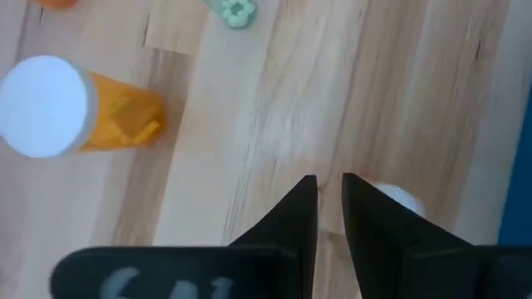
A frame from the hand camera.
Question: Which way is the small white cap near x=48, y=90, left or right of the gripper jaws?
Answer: Left

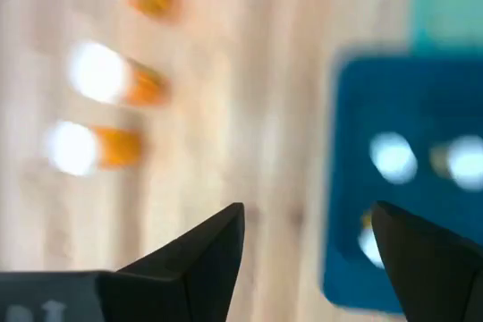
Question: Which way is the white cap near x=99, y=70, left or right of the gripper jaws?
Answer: Left

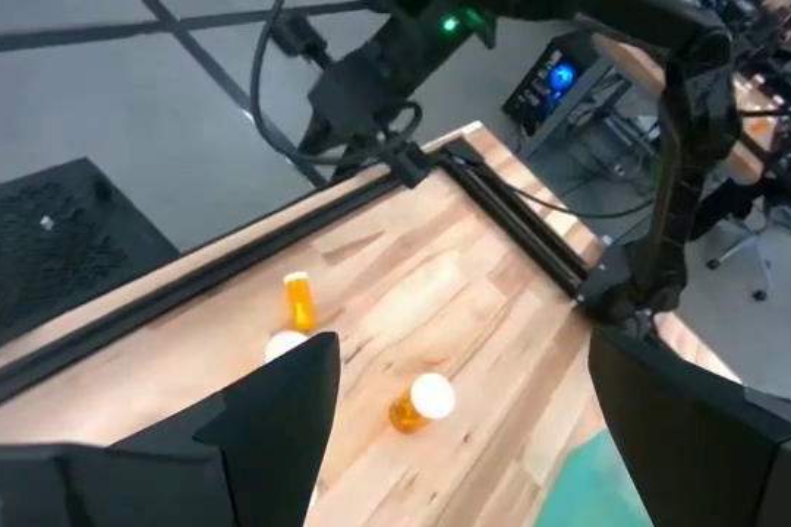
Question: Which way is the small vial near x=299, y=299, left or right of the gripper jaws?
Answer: Left

